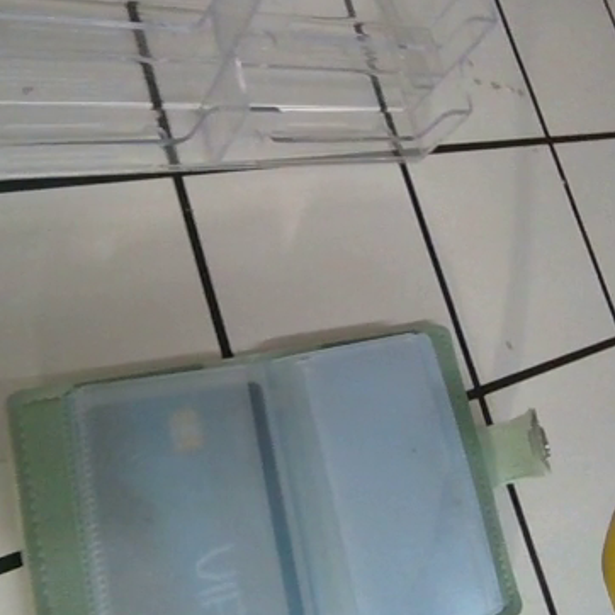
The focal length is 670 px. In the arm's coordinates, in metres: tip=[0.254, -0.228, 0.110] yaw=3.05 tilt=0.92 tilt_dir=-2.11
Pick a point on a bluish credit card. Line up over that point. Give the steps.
Bluish credit card: at (177, 558)
Spot straight below the gripper: (86, 529)
Offset right in the picture: about 0.025 m
Offset up in the picture: about -0.007 m
Picture right, in the arm's axes = (cos(yaw), sin(yaw)) = (cos(3.05), sin(3.05)) = (-0.996, 0.091)
Picture up, in the arm's axes = (-sin(yaw), cos(yaw)) = (-0.091, -0.996)
Move = offset right * picture right + offset up * picture up = 0.025 * (-0.996, 0.091) + (-0.007) * (-0.091, -0.996) = (-0.024, 0.009) m
Target = tip + move = (0.254, -0.228) + (-0.024, 0.009) = (0.230, -0.219) m
Length of the move = sqrt((-0.024)^2 + 0.009^2) = 0.026 m
Lined up before the move (within 0.02 m)? 0.026 >= 0.02, so no
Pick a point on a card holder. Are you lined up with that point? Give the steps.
Card holder: at (265, 532)
Spot straight below the gripper: (86, 529)
Offset right in the picture: about 0.051 m
Offset up in the picture: about 0.000 m
Picture right, in the arm's axes = (cos(yaw), sin(yaw)) = (cos(3.05), sin(3.05)) = (-0.996, 0.091)
Picture up, in the arm's axes = (-sin(yaw), cos(yaw)) = (-0.091, -0.996)
Move = offset right * picture right + offset up * picture up = 0.051 * (-0.996, 0.091) + 0.000 * (-0.091, -0.996) = (-0.051, 0.005) m
Target = tip + move = (0.254, -0.228) + (-0.051, 0.005) = (0.203, -0.223) m
Length of the move = sqrt((-0.051)^2 + 0.005^2) = 0.051 m
Lined up (within 0.02 m)? 0.051 >= 0.02, so no
